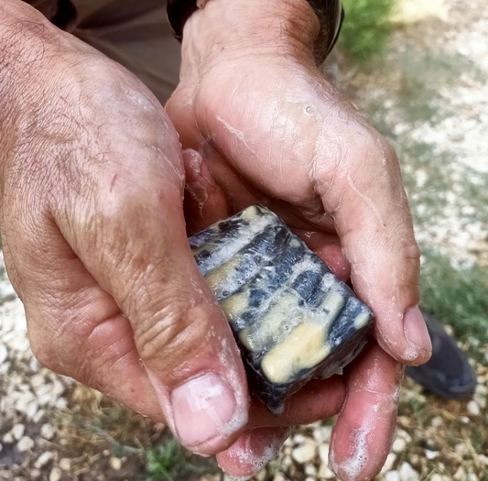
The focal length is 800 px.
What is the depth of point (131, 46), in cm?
83.1
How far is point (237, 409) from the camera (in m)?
0.493
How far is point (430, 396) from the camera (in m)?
0.825
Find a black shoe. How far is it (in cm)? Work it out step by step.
Position in the image: (444, 366)
Opposite edges: (424, 313), (457, 399)
Span in the image = sqrt((457 - 424)**2 + (399 - 313)**2) = 92 px
Real span ~ 9.5 cm
Distance = focal length * real span / span in the image = 800 * 9.5 / 92 = 82.6 cm
